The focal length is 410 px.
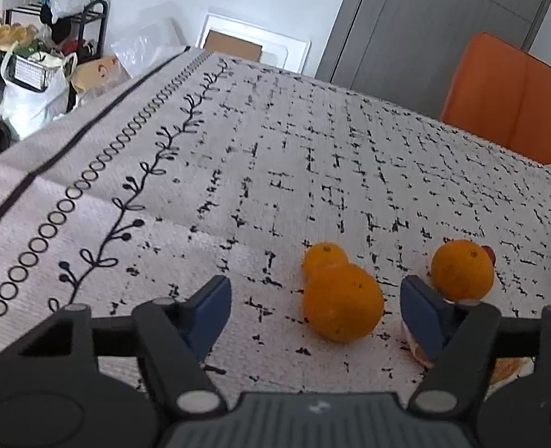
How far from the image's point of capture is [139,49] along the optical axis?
1425 mm

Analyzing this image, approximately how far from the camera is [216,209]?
241 millimetres

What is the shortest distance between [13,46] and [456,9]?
6.078 ft

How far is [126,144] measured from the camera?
271mm

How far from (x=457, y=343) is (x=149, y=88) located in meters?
0.350

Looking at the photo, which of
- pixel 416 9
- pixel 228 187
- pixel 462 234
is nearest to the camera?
pixel 228 187

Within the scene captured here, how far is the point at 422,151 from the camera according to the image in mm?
414

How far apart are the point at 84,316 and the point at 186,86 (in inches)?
12.92

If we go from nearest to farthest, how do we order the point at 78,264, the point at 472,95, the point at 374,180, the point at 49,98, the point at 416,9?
1. the point at 78,264
2. the point at 374,180
3. the point at 472,95
4. the point at 49,98
5. the point at 416,9

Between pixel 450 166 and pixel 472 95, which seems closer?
pixel 450 166

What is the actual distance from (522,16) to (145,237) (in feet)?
6.188

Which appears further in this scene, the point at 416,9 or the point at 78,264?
the point at 416,9

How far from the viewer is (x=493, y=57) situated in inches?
27.39

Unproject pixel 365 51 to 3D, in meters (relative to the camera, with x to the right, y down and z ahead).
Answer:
(0.373, -0.727, 1.575)

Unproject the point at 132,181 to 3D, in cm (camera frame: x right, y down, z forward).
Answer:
(-8.9, -2.5, 24.0)

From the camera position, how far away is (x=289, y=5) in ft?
4.901

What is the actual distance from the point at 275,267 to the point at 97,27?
5.846 feet

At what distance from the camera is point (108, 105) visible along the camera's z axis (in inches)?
12.09

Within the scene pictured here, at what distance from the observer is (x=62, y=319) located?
0.286ft

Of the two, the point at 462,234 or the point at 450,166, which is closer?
the point at 462,234

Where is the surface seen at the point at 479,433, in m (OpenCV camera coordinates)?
(0.030, 0.033, 0.050)

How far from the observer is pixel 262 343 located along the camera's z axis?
0.589 feet

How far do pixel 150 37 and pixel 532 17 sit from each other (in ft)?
5.450
